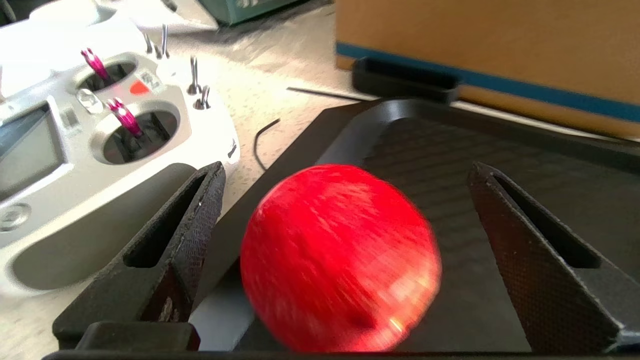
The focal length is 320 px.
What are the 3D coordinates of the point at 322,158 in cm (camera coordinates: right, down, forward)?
(0.1, -1.5, 21.3)

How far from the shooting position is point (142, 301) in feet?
0.223

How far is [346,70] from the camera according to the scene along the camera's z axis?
0.323 meters

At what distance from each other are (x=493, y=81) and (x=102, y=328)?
29.6 centimetres

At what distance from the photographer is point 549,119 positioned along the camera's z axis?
262mm

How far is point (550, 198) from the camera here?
0.674ft

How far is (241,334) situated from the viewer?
0.551ft

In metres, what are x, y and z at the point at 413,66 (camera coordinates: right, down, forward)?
(0.082, -0.101, 0.285)

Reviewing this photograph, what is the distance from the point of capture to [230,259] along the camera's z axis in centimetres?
17.0

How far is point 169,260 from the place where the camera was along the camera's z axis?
7.6 centimetres

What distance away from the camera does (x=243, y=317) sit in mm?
170

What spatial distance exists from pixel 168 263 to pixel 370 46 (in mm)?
274

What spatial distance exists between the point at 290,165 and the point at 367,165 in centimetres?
5.6

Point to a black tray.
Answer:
(524, 170)
